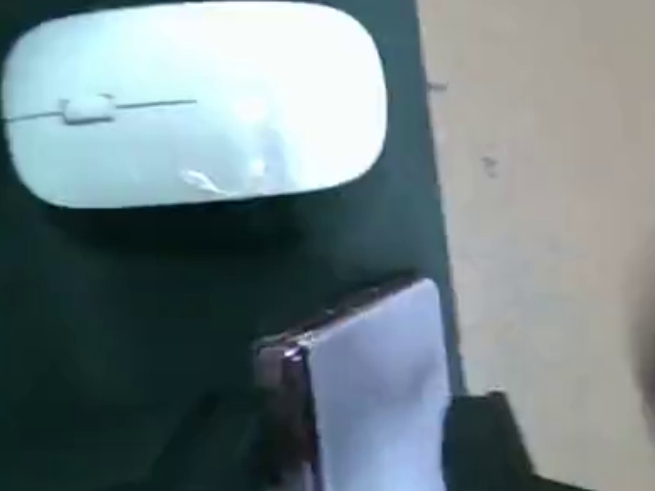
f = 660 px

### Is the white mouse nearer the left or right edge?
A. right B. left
B. left

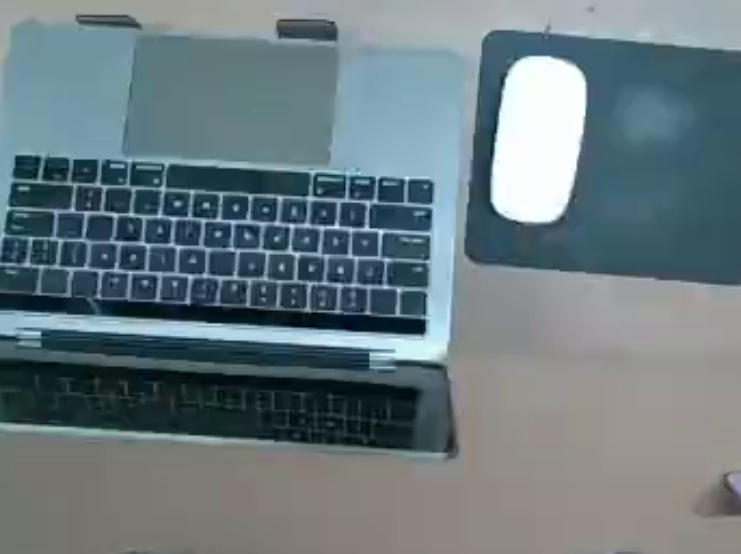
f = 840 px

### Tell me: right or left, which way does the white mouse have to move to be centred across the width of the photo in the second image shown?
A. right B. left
B. left

